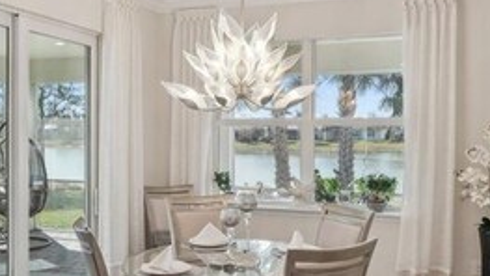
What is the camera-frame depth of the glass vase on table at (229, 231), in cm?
332.8
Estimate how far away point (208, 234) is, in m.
3.444
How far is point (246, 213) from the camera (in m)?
3.408
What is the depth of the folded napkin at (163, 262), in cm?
307.8
